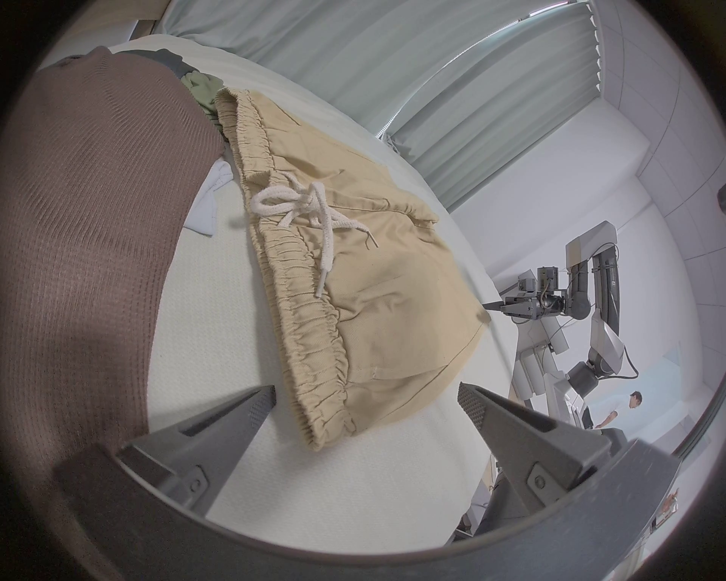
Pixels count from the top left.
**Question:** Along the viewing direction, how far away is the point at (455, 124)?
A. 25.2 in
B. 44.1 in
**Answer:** B

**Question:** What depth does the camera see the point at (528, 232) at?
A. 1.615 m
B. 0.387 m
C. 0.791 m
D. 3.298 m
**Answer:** A

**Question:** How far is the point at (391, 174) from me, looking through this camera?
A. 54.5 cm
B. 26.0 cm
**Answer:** A

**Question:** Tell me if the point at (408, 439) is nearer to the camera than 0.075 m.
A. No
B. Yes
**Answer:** A

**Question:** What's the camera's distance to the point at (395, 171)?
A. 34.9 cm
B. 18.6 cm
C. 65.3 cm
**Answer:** C

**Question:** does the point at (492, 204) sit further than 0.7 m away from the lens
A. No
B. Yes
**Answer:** B

